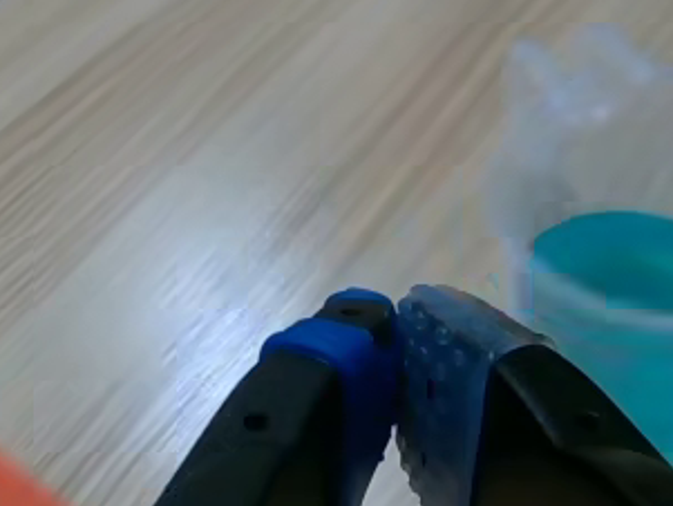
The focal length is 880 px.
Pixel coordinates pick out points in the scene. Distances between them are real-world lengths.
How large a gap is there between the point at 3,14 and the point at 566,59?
0.864 feet

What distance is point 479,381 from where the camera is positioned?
9.5 centimetres

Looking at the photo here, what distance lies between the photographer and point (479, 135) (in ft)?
1.190

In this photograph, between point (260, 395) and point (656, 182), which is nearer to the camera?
point (260, 395)

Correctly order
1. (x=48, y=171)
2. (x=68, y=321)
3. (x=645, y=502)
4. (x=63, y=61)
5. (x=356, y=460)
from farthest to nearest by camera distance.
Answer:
(x=63, y=61)
(x=48, y=171)
(x=68, y=321)
(x=356, y=460)
(x=645, y=502)

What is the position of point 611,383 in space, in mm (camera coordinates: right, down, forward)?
(75, 36, 240)

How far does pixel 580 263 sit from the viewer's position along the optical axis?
0.931 feet

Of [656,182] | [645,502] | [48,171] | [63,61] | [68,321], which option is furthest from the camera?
[63,61]

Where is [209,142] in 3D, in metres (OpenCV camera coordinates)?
(-0.053, -0.045, 0.365)

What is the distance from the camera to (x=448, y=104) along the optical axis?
1.229 ft

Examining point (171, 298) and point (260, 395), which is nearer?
point (260, 395)

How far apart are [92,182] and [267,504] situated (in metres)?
0.299

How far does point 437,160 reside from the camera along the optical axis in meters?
0.355

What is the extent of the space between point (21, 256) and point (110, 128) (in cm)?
7.2

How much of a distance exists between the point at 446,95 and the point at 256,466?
31.8cm

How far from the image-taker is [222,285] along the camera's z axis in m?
0.320

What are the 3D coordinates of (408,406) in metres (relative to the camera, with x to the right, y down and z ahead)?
(0.009, 0.020, 0.114)

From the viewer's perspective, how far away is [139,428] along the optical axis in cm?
28.5

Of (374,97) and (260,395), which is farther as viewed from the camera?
(374,97)

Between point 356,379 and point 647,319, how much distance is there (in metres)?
0.137

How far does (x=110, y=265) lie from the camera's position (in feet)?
1.072

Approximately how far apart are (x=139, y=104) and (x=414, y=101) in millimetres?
118

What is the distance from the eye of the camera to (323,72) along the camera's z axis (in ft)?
1.277
